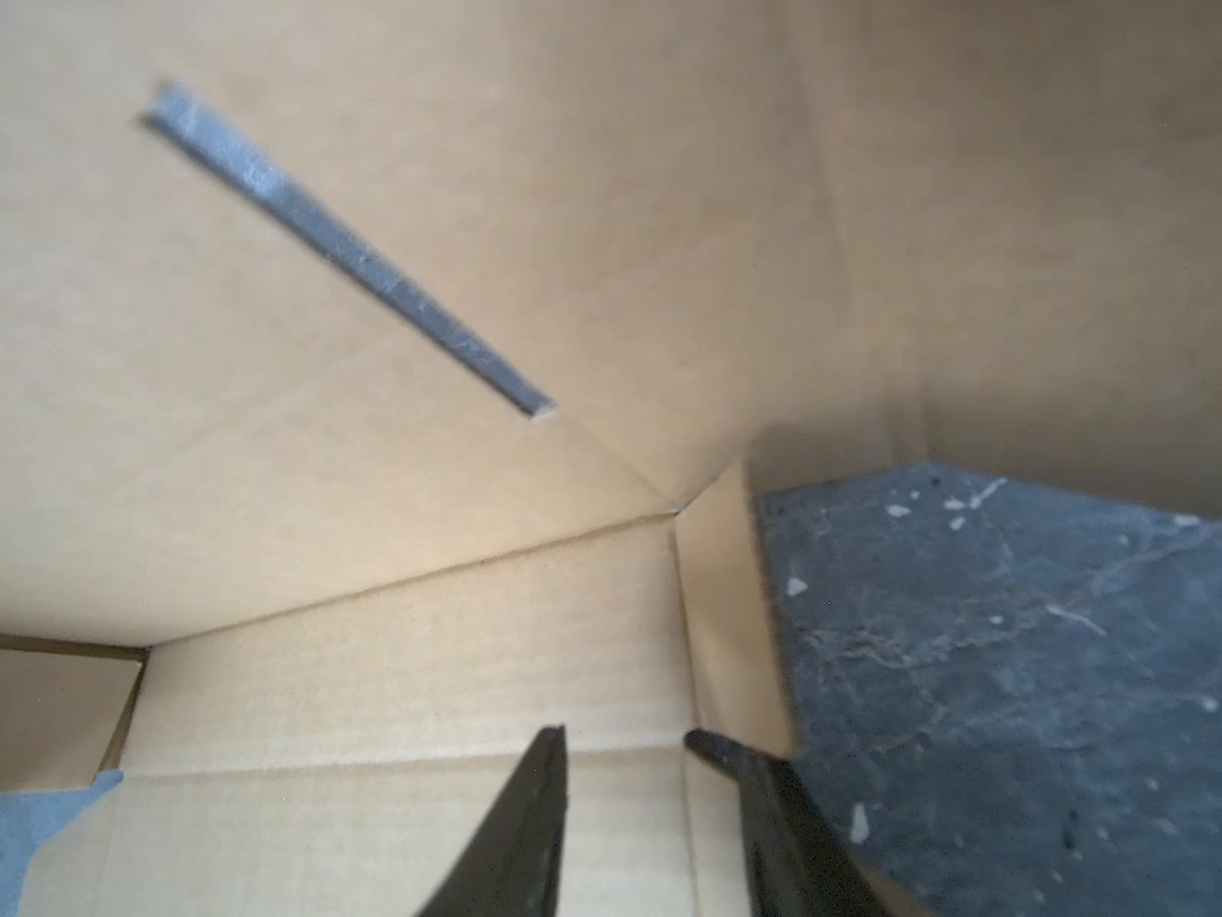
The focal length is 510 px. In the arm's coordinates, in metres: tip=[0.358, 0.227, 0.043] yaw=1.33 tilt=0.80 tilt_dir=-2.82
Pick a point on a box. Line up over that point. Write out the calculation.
Box: pixel (830, 239)
Going straight down, the gripper lands at: (703, 717)
Offset right in the image ≈ 0.042 m
Offset up in the image ≈ 0.066 m
Image right, in the arm's axes = (cos(yaw), sin(yaw)) = (cos(1.33), sin(1.33)) = (0.238, 0.971)
Image up, in the arm's axes = (-sin(yaw), cos(yaw)) = (-0.971, 0.238)
Move = offset right · image right + offset up · image up = 0.042 · (0.238, 0.971) + 0.066 · (-0.971, 0.238) = (-0.054, 0.056) m
Target = tip + move = (0.358, 0.227) + (-0.054, 0.056) = (0.304, 0.283) m
Distance to move = √((-0.054)² + 0.056²) = 0.078 m
Lined up before moving (within 0.02 m)? 0.078 ≥ 0.02, so no
